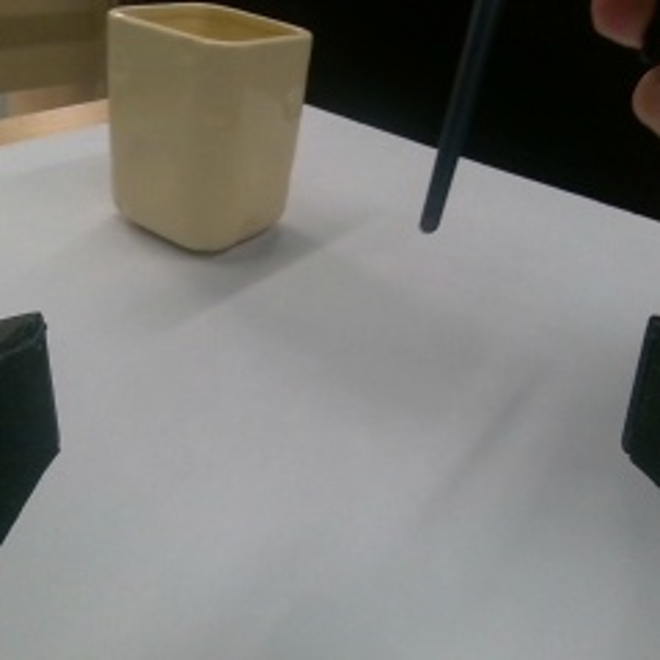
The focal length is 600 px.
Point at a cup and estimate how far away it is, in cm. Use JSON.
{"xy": [207, 61], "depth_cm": 26.6}
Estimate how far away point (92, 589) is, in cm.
17.3
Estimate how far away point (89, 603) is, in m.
0.169
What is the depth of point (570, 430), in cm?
25.6
